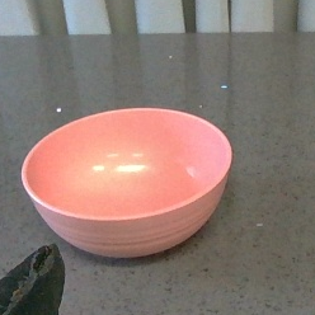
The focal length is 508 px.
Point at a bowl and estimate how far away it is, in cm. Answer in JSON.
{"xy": [127, 182], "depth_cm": 38.9}
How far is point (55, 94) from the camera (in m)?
0.543
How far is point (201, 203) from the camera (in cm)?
29.5
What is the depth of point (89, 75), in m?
0.586
